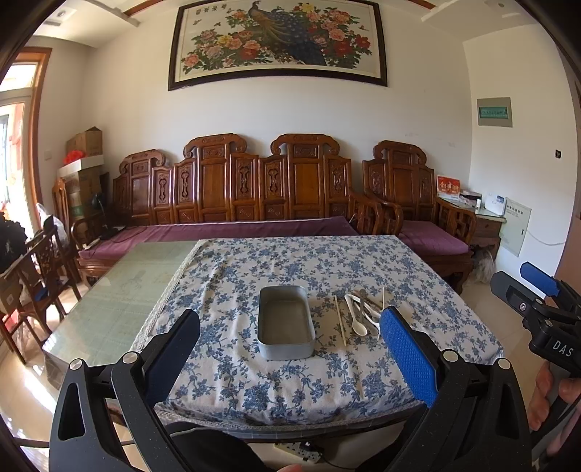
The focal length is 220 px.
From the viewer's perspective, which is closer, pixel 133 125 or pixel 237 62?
pixel 237 62

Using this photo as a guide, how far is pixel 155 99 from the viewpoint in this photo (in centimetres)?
134.9

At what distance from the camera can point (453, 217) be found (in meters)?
1.383

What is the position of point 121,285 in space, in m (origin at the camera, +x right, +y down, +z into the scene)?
(-0.638, 0.145, 0.660)

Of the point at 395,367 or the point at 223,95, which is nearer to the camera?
the point at 395,367

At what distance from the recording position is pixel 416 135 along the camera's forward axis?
61.19 inches

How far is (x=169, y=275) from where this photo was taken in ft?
2.445

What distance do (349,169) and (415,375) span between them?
5.650 ft

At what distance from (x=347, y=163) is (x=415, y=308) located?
1326 mm

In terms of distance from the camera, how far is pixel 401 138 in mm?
1572

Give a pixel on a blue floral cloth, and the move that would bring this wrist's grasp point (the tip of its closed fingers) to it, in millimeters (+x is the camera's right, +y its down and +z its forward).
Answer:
(290, 275), offset (2, 62, 621)

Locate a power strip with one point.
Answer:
(298, 449)

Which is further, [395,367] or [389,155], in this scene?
[389,155]

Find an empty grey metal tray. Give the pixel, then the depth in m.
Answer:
(286,326), 0.534 m

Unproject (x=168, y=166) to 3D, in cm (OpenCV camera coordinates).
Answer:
(-100.5, -66.5, 156.7)

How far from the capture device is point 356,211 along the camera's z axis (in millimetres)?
1504

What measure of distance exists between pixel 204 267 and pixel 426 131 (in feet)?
6.713

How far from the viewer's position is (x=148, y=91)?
1.305 metres

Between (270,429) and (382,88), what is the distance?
2.164 m

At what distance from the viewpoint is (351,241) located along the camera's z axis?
101.9cm
